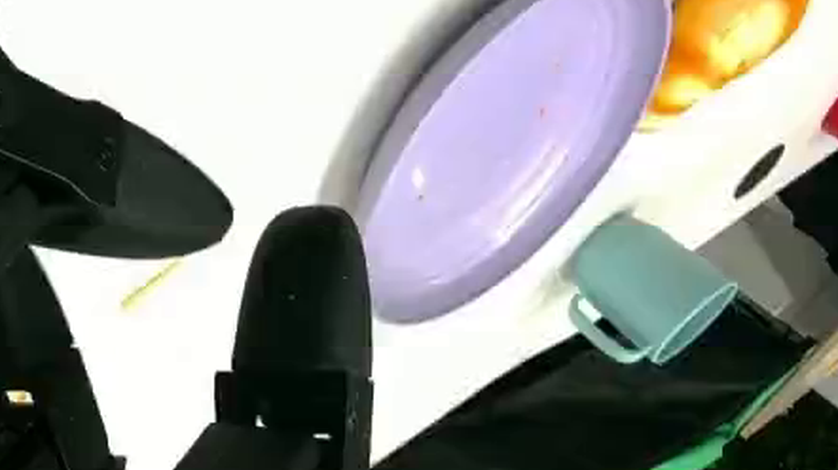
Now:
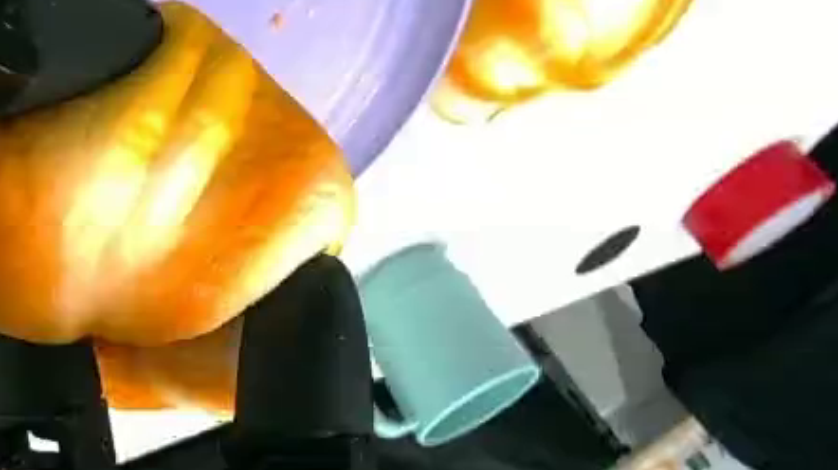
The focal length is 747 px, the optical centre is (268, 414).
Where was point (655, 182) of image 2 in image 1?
[792, 109]
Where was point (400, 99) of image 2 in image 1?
[618, 131]
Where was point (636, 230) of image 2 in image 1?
[781, 147]
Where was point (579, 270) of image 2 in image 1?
[736, 195]
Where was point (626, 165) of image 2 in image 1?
[766, 106]
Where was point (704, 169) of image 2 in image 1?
[834, 83]
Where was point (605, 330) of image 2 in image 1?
[756, 243]
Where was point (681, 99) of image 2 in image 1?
[804, 45]
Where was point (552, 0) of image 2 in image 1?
[714, 45]
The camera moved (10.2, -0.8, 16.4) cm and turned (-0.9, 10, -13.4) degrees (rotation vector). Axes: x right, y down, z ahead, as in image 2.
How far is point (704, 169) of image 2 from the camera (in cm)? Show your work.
Same point in image 1: (834, 83)
Lens distortion: small
Corrected for the turn = (834, 83) rotated by (0.9, -10, 13.4) degrees = (708, 218)
Shift in y = 218 - 169 = 49 px
Pixels from centre = 218 - 414 = -196 px
Depth = (focal length · move down - pixels from centre · move ahead) / shift = (747 · (-0.8) - (-196) · 16.4) / 49 = (-597.6 - (-3214.4)) / 49 = 2616.8 / 49 = 53.4 cm
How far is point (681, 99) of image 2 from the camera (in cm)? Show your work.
Same point in image 1: (804, 45)
Lens distortion: small
Corrected for the turn = (804, 45) rotated by (0.9, -10, 13.4) degrees = (692, 178)
Shift in y = 178 - 99 = 79 px
Pixels from centre = 178 - 414 = -236 px
Depth = (focal length · move down - pixels from centre · move ahead) / shift = (747 · (-0.8) - (-236) · 16.4) / 79 = (-597.6 - (-3870.4)) / 79 = 3272.8 / 79 = 41.4 cm
